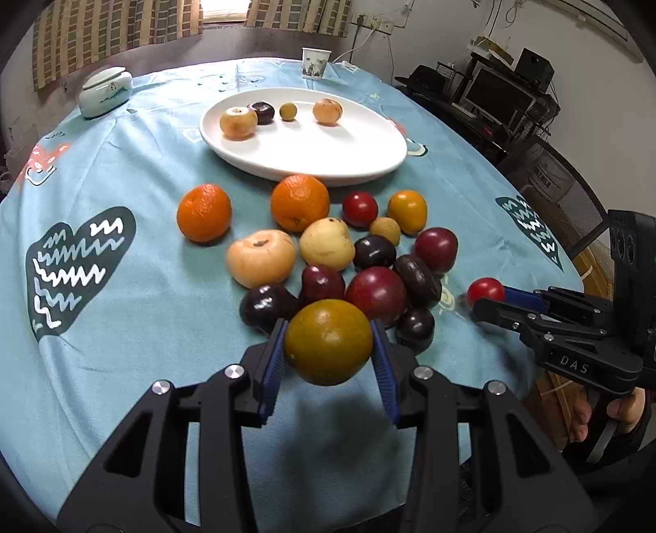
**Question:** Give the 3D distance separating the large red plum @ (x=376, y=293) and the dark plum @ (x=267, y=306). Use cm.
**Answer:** They're about 6.4 centimetres apart.

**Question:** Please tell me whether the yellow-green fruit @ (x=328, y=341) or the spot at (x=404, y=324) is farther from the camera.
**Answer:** It's the spot at (x=404, y=324).

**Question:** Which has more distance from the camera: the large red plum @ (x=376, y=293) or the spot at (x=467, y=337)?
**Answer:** Looks like the spot at (x=467, y=337).

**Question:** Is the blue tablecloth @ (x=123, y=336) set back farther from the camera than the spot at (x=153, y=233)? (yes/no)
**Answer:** No

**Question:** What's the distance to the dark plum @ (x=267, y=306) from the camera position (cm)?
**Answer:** It's 13.3 centimetres away.

